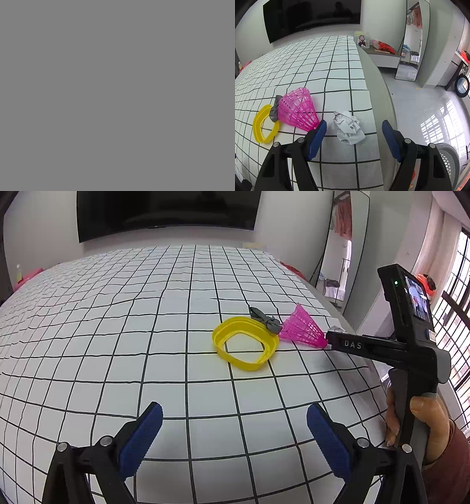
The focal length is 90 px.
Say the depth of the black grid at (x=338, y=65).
It's about 224mm away.
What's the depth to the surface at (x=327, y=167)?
Roughly 89mm.
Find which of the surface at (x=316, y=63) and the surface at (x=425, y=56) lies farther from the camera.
The surface at (x=425, y=56) sits farther back.
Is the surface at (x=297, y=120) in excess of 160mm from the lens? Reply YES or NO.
NO
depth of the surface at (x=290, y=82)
187mm from the camera.
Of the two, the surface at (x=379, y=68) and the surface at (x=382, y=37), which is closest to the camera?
Going with the surface at (x=382, y=37).
